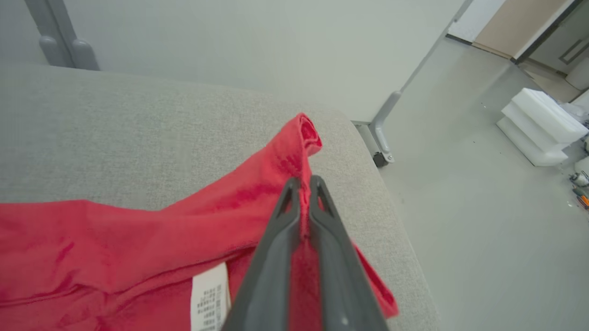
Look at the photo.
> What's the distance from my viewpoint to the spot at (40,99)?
approximately 25.0 cm
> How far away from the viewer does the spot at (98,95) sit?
approximately 28.4 cm
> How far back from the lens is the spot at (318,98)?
approximately 80.1 cm
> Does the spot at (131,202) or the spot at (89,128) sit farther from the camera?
the spot at (89,128)
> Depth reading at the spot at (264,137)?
approximately 32.3 cm
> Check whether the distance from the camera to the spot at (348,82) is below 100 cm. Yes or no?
yes
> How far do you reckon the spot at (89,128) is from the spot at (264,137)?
approximately 19.9 cm
